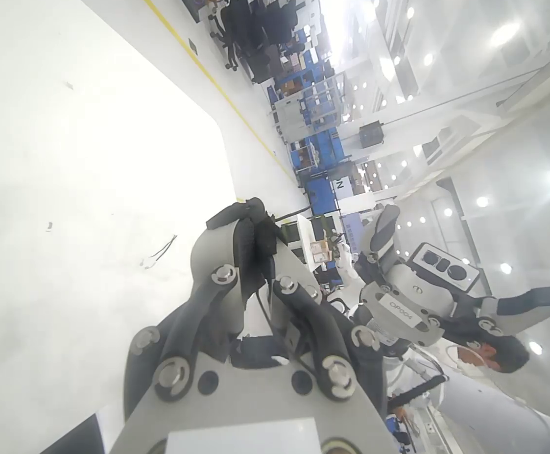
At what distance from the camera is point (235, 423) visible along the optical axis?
52mm

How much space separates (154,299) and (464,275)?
1.385 feet

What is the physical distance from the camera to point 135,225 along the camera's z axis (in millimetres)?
332

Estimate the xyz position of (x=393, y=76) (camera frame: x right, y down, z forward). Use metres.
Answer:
(2.665, -3.435, 5.196)

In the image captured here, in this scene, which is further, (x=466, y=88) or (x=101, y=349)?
(x=466, y=88)

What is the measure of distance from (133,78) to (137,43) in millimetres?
1534

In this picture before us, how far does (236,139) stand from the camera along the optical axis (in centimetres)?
272.1

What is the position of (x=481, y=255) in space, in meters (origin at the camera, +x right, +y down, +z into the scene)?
(4.288, 0.599, 4.916)

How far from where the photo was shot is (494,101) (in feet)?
14.79

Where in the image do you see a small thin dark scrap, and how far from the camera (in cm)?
[161,253], 36.9 cm

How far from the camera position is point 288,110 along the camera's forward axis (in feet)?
16.71

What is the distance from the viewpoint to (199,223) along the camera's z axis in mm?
496

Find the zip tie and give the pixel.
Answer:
(265, 226)

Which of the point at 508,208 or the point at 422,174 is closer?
the point at 508,208

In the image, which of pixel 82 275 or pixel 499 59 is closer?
pixel 82 275

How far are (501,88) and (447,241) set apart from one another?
3220 millimetres

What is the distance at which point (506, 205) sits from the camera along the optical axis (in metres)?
4.35

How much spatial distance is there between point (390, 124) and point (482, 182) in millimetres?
2197

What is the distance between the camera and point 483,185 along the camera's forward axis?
4763mm
